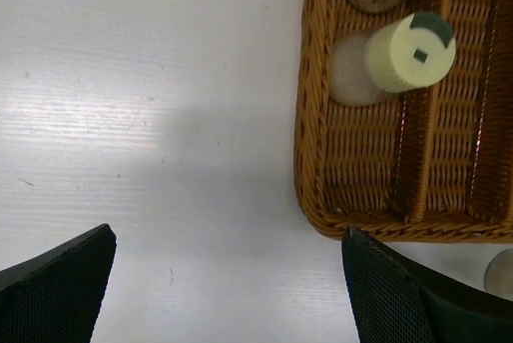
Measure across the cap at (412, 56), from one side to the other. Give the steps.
Physical span ~ 4.5 cm
Edge pixels: (397, 22), (426, 86)
Apparent span = sqrt((426 - 397)**2 + (86 - 22)**2) = 70 px
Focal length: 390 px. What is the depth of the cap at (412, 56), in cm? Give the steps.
Depth = focal length * physical span / apparent span = 390 * 4.5 / 70 = 25.1 cm
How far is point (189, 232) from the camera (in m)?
0.359
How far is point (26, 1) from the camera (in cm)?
31.2
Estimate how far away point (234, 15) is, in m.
0.339
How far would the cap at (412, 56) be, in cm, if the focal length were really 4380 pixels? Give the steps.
Depth = focal length * physical span / apparent span = 4380 * 4.5 / 70 = 281.6 cm
